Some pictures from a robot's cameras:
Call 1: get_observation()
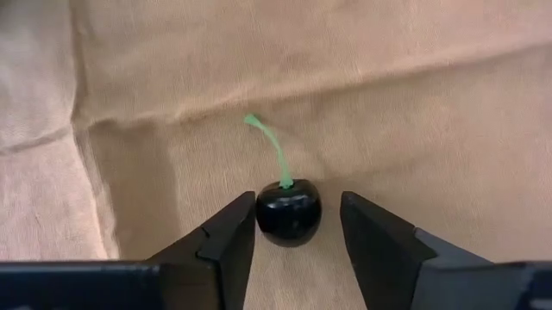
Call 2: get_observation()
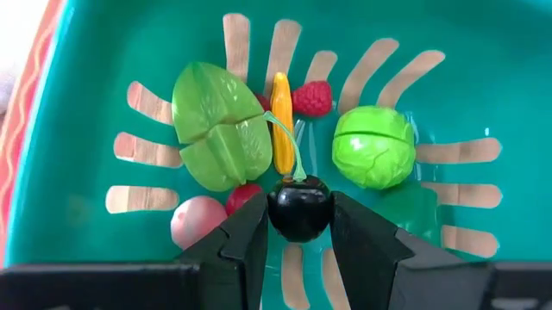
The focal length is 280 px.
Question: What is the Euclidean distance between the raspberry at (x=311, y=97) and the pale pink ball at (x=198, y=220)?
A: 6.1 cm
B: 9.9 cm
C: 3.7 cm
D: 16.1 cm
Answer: B: 9.9 cm

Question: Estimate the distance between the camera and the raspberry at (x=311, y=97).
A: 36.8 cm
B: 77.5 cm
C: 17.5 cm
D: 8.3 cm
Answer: C: 17.5 cm

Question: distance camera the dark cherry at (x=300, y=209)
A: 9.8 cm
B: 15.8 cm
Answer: A: 9.8 cm

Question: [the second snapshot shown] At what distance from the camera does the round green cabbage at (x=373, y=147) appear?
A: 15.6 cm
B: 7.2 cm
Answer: A: 15.6 cm

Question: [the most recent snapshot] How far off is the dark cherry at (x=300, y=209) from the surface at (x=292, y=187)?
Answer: 0.9 cm

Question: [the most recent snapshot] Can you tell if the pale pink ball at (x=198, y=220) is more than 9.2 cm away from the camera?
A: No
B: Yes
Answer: B: Yes

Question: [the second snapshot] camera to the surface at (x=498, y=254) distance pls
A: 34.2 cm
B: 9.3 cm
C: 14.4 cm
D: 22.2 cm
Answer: C: 14.4 cm

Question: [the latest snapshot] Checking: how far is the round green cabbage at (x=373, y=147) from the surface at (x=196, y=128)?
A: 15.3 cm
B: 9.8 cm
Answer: B: 9.8 cm

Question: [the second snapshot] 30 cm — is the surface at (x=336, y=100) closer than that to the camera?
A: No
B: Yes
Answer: B: Yes

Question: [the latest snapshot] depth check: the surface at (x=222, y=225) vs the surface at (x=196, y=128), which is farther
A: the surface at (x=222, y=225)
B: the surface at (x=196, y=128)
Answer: B: the surface at (x=196, y=128)

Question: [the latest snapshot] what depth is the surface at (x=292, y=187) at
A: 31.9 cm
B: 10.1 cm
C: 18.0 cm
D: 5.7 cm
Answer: B: 10.1 cm

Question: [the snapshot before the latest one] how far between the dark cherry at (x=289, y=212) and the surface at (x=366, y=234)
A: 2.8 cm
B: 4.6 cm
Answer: A: 2.8 cm

